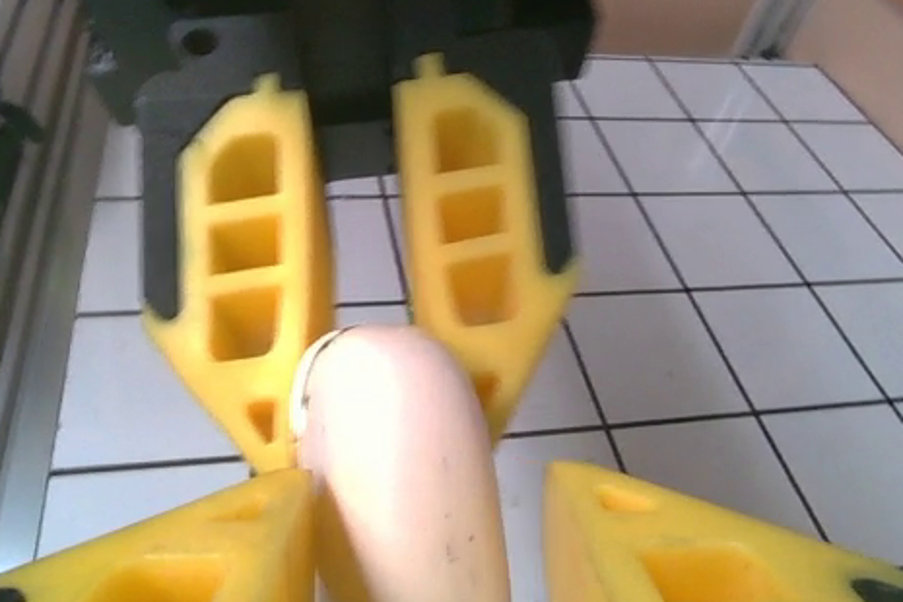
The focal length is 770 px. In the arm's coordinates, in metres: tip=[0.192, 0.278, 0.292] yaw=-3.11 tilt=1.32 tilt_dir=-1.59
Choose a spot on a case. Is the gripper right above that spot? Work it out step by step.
Case: pixel (404, 468)
Going straight down, the gripper lands at: (430, 506)
Gap right in the image ≈ -0.004 m
Gap up in the image ≈ -0.002 m
Image right, in the arm's axes = (cos(yaw), sin(yaw)) = (cos(-3.11), sin(-3.11)) = (-1.000, -0.032)
Image up, in the arm's axes = (-sin(yaw), cos(yaw)) = (0.032, -1.000)
Move = gap right × image right + gap up × image up = -0.004 × (-1.000, -0.032) + (-0.002) × (0.032, -1.000) = (0.004, 0.002) m
Target = tip + move = (0.192, 0.278) + (0.004, 0.002) = (0.196, 0.280) m
Distance to move = √(0.004² + 0.002²) = 0.004 m
Lined up (within 0.02 m)? 0.004 < 0.02, so yes
